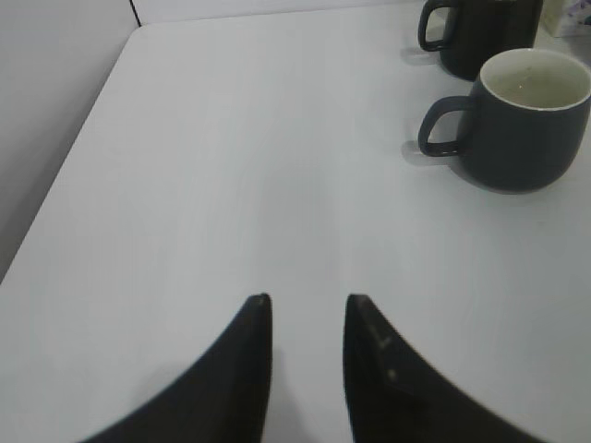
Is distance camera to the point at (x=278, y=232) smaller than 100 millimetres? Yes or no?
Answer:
no
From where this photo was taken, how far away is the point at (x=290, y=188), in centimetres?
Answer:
39.3
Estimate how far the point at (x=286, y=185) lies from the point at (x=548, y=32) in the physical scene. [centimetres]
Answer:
36.9
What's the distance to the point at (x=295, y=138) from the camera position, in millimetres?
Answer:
437
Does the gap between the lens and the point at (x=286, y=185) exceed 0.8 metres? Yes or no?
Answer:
no
